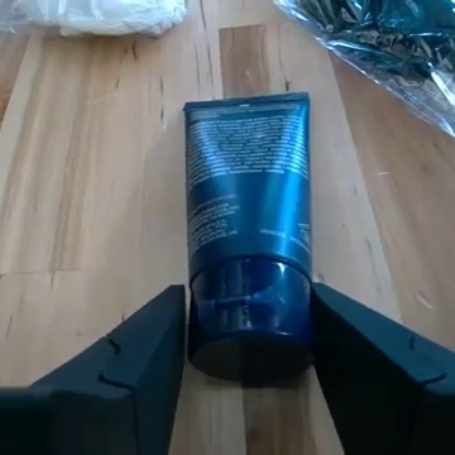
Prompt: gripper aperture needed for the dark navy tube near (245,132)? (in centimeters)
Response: About 3.1 centimeters.

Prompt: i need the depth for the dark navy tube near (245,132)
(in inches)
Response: That's 4.7 inches.

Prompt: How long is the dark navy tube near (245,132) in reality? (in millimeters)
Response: around 83 millimeters

